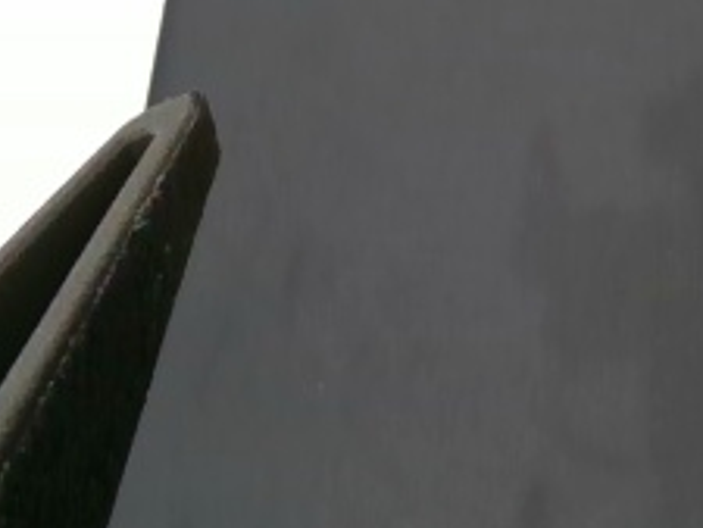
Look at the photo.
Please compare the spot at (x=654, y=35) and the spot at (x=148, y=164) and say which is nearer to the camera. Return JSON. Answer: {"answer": "spot at (x=148, y=164)"}
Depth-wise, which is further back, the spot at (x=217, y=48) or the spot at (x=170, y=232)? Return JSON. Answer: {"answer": "spot at (x=217, y=48)"}
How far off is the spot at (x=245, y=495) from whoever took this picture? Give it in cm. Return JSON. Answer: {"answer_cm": 38.5}
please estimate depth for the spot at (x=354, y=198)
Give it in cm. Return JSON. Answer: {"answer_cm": 40.2}
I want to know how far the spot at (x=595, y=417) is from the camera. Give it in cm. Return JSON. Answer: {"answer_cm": 34.3}
